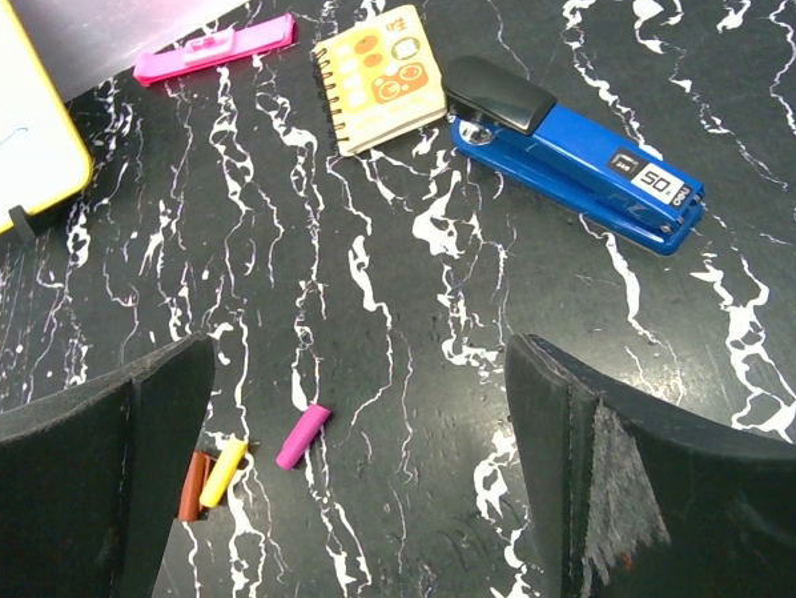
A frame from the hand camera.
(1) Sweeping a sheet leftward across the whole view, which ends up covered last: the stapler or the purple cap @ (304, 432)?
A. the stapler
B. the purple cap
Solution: B
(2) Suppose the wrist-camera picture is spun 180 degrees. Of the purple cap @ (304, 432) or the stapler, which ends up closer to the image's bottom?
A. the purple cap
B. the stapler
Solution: B
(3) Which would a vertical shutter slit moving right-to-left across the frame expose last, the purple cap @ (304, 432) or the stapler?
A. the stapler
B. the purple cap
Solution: B
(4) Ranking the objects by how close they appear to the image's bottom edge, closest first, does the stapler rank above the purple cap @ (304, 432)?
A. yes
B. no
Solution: B
